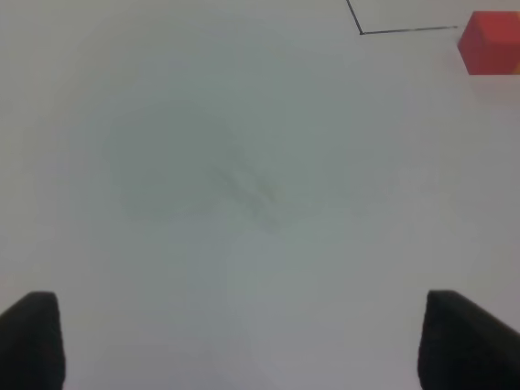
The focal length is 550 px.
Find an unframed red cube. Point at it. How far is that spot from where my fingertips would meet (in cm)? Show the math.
Where the fingertips would meet: at (247, 309), depth ~ 12.4 cm
Unframed red cube: at (490, 41), depth ~ 49.5 cm
Forward = object depth - fingertip depth = 49.5 - 12.4 = 37.1 cm
Right of the fingertips ~ 22.4 cm
Down from the fingertips ~ -14.7 cm
Straight-line distance = sqrt(forward**2 + right**2 + down**2) = sqrt(37.1**2 + 22.4**2 + (-14.7)**2) = 45.8 cm
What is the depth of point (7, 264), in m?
0.37
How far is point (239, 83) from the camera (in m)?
0.48
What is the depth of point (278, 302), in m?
0.37
